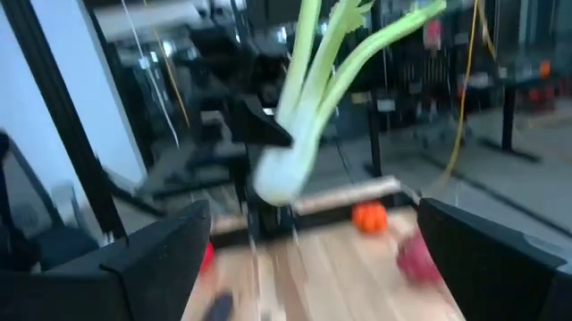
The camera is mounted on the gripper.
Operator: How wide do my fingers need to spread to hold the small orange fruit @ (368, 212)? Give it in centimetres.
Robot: Around 7.8 centimetres
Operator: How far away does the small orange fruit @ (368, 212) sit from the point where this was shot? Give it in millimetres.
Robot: Around 672 millimetres
